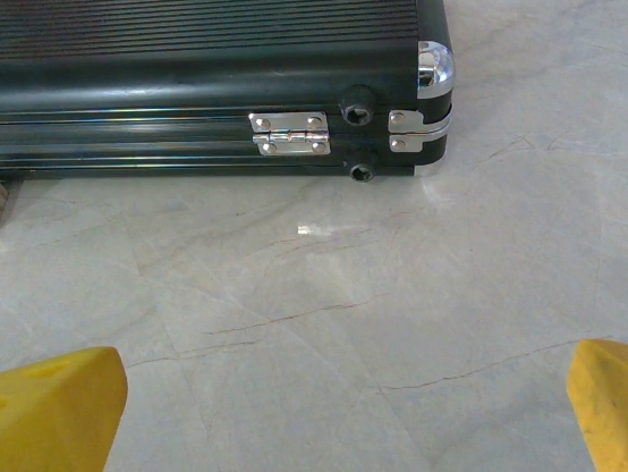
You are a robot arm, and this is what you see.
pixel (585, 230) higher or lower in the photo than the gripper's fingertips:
higher
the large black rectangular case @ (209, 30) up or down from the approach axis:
up
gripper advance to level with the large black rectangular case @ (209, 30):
13.0 cm
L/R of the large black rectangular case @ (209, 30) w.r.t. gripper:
left
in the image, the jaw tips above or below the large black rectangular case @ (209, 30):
below
